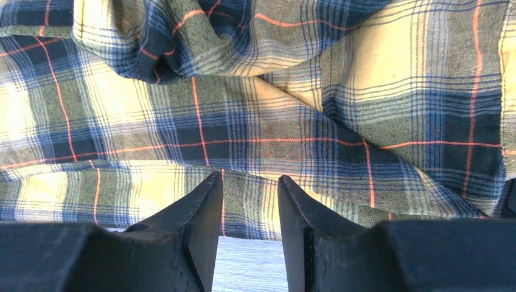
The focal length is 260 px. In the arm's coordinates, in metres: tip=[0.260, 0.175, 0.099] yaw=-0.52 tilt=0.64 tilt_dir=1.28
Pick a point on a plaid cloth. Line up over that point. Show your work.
Plaid cloth: pixel (346, 94)
Going straight down, the gripper lands at: (264, 151)
Offset right in the picture ≈ 0.058 m
Offset up in the picture ≈ 0.046 m
Picture right, in the arm's axes = (cos(yaw), sin(yaw)) = (cos(-0.52), sin(-0.52)) = (0.868, -0.497)
Picture up, in the arm's axes = (-sin(yaw), cos(yaw)) = (0.497, 0.868)
Move = offset right * picture right + offset up * picture up = 0.058 * (0.868, -0.497) + 0.046 * (0.497, 0.868) = (0.073, 0.011) m
Goal = tip + move = (0.260, 0.175) + (0.073, 0.011) = (0.333, 0.186) m
Distance to move = sqrt(0.073^2 + 0.011^2) = 0.074 m
Lined up already (within 0.02 m)? 0.074 >= 0.02, so no
